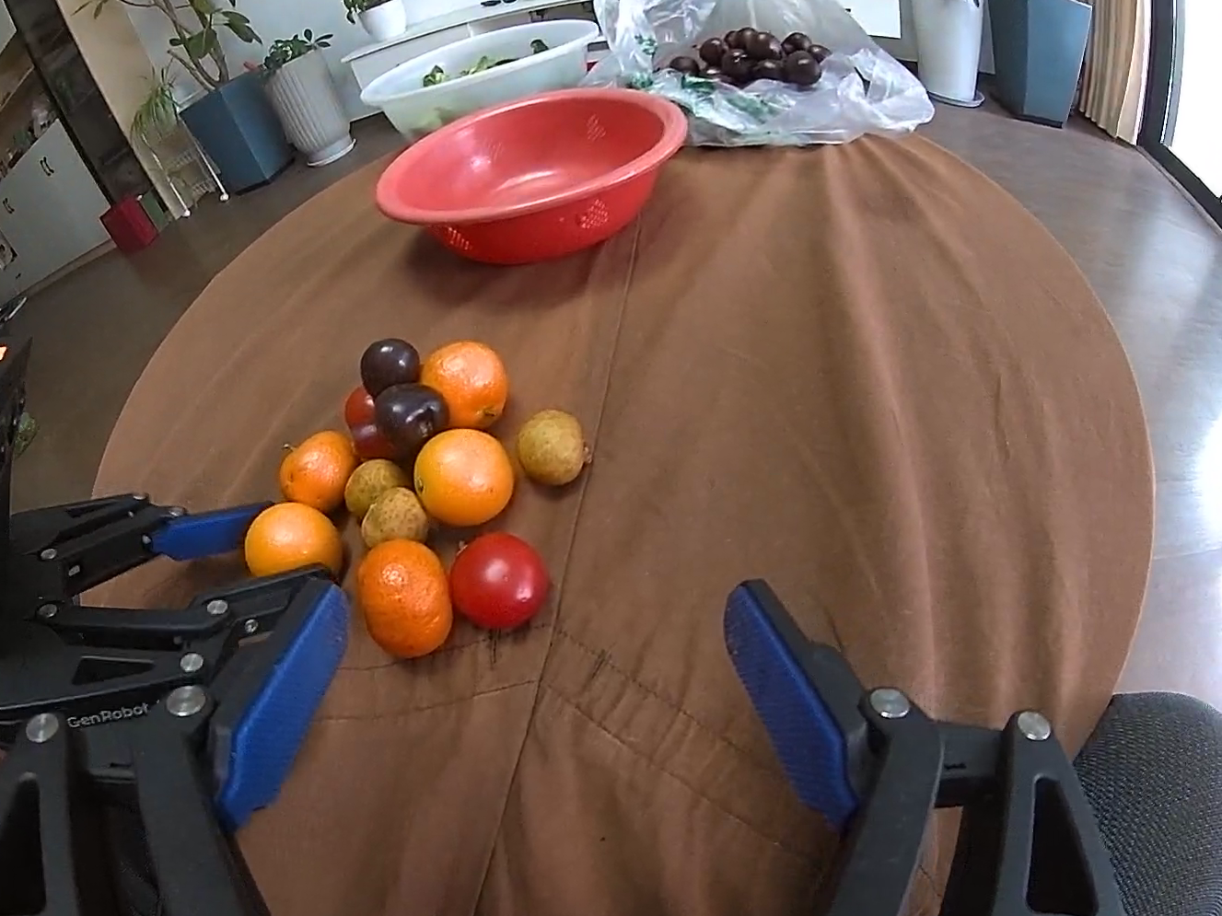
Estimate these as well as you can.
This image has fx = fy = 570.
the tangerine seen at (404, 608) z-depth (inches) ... 6
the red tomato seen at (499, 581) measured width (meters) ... 0.03
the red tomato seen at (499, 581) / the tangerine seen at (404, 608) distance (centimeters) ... 3
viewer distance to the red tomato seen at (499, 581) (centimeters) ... 17
